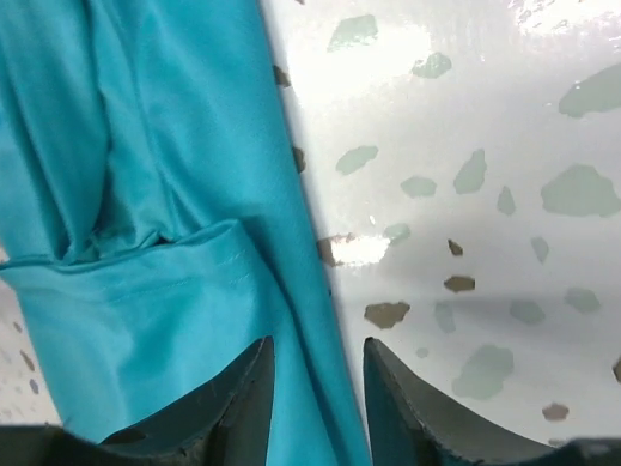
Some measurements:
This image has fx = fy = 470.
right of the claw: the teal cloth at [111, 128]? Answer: Nope
